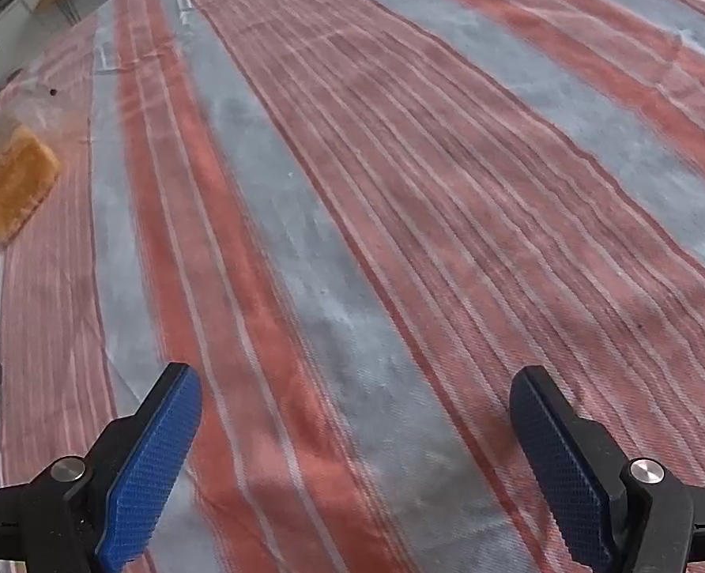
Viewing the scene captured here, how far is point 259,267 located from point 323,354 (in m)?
0.045

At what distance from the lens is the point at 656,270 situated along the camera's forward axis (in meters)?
0.123

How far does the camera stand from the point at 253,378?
0.155 metres

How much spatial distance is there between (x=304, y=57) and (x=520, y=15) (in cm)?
11.2

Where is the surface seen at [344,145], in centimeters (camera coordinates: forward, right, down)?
(19.0, -0.3, -5.7)

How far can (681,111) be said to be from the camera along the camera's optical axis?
140 mm

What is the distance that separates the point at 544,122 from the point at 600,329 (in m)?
0.081

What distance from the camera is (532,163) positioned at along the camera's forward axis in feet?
0.507

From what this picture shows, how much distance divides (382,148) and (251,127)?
7.3 cm

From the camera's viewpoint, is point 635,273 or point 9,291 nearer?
point 635,273

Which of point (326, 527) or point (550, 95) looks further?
point (550, 95)

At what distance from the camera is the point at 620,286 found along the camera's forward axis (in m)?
0.125

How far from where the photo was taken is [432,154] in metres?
0.172

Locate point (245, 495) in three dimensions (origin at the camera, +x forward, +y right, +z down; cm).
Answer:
(13.7, -3.2, 6.4)

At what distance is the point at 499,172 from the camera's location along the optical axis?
0.158 m

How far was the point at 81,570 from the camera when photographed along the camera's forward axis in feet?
0.169

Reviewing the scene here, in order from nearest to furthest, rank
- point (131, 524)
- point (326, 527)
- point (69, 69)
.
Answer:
point (131, 524)
point (326, 527)
point (69, 69)

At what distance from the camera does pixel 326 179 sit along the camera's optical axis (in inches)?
7.25

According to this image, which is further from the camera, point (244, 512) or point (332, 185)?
point (332, 185)

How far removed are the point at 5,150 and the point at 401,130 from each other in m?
0.243

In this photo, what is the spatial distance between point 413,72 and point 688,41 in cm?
12.6

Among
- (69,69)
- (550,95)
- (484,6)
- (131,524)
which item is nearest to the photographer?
(131,524)

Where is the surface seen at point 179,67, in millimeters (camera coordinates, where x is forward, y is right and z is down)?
(280, -113, -141)
